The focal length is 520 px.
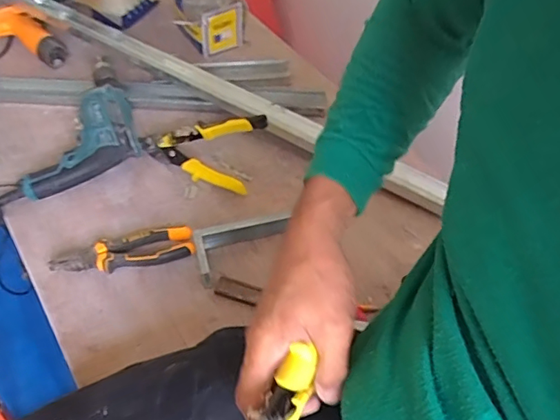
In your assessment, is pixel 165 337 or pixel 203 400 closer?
pixel 203 400

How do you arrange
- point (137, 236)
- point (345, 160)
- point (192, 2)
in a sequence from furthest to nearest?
point (192, 2) → point (137, 236) → point (345, 160)

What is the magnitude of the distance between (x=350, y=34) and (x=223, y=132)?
3.913 feet

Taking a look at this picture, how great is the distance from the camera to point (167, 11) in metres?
1.058

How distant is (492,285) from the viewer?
10.83 inches

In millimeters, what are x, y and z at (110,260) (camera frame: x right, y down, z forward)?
(-226, 67, 668)

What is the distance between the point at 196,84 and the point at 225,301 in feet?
1.426

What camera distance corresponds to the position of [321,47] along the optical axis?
1.849 metres

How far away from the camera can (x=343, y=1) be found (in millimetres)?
1793

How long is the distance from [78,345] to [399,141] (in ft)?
1.435

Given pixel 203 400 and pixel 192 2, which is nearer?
pixel 203 400

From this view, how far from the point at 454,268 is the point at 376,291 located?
373 mm

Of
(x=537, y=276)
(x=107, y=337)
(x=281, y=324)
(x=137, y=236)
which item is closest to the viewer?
(x=537, y=276)

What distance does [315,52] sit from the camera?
1853 mm

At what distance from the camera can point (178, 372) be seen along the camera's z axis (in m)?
0.479

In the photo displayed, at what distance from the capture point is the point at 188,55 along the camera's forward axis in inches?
40.64

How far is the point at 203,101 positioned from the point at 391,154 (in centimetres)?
52.6

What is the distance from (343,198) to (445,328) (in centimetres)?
15.2

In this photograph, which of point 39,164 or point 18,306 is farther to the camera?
point 18,306

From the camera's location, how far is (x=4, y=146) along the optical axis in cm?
81.9

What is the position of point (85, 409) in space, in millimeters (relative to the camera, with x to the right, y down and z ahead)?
(-190, 194, 473)

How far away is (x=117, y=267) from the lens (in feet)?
2.207

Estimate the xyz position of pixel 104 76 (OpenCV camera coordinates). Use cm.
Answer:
(-29.7, -22.1, 87.8)
